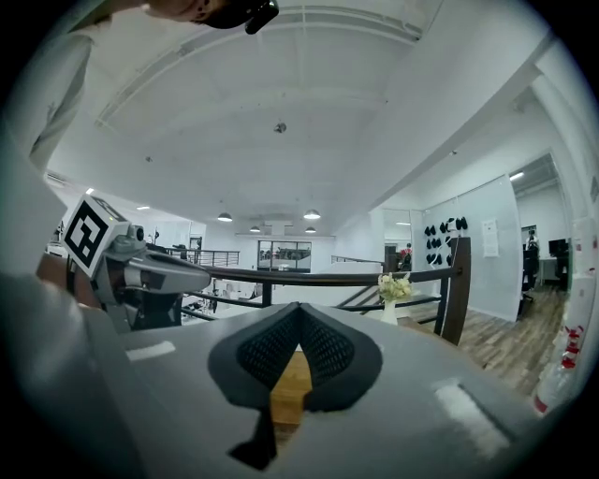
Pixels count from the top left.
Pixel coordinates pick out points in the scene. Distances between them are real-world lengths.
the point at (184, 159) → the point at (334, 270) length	4.48 m
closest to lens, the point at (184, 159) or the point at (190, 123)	The point at (190, 123)
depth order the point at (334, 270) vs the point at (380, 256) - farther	The point at (380, 256)
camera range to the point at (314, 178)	3.90 m
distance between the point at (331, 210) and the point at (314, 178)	1.76 m
